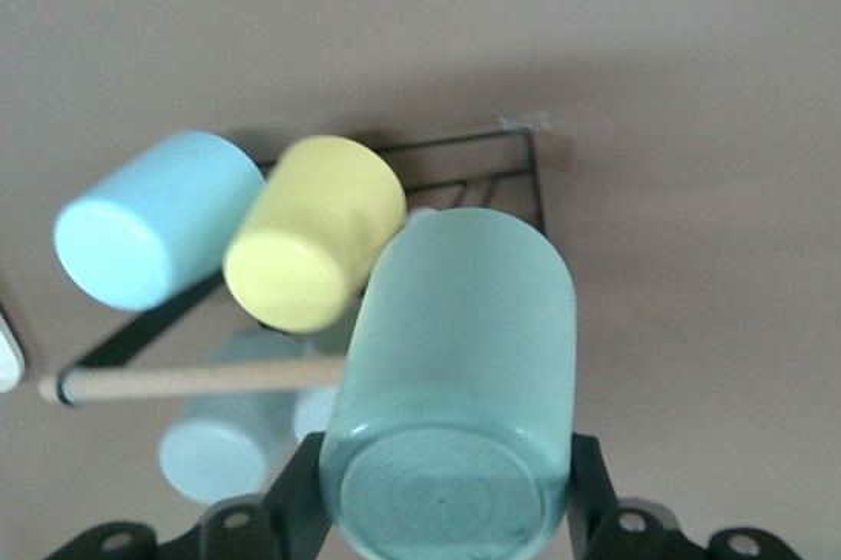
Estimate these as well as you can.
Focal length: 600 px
Question: need width of the cup at pixel [155, 226]
(in cm) Just the number.
Answer: 6.6

Question: What's the distance to the cup at pixel [155, 226] from the camera position, in cm? Just the number.
Answer: 26.7

Question: Please, the length of the cup at pixel [155, 226], in cm? Just the number.
Answer: 10.2

